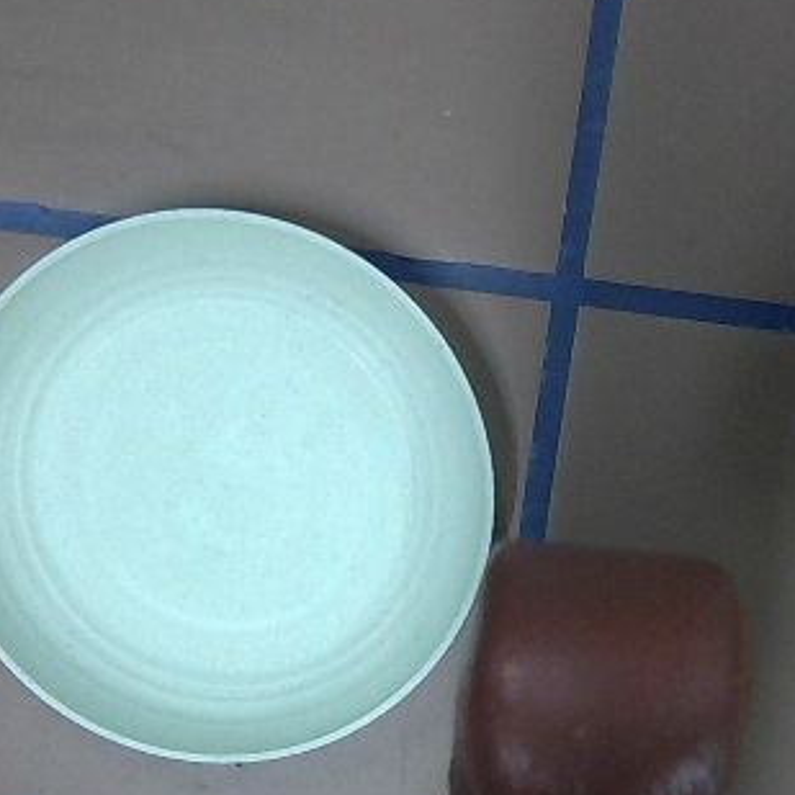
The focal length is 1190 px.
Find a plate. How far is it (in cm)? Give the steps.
Pixel: (214, 459)
Edges: (212, 209), (212, 760)
Size in the image = 760 − 209 = 551 px
Actual size ≈ 20.1 cm
Distance from the camera = focal length × actual size / size in the image = 1190 × 20.1 / 551 = 43.4 cm
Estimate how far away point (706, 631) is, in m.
0.154
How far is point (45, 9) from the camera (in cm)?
42.0
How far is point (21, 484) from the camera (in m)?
0.445
